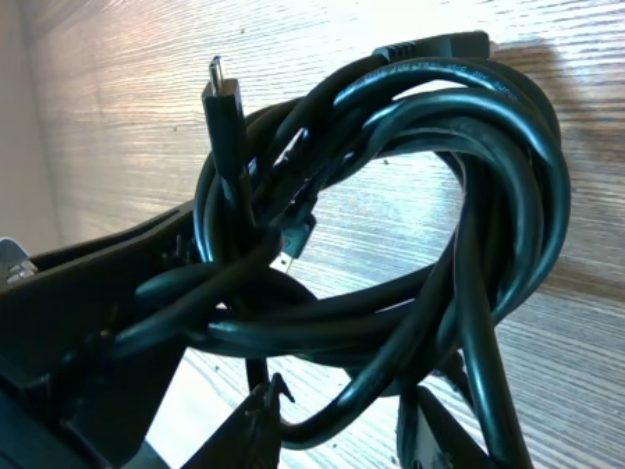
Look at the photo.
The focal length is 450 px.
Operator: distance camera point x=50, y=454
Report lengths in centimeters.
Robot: 10
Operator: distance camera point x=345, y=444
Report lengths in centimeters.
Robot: 29
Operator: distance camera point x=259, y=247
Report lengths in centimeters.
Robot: 12
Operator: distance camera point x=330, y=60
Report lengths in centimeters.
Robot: 23
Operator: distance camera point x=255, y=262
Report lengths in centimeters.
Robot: 12
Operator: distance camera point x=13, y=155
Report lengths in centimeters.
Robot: 67
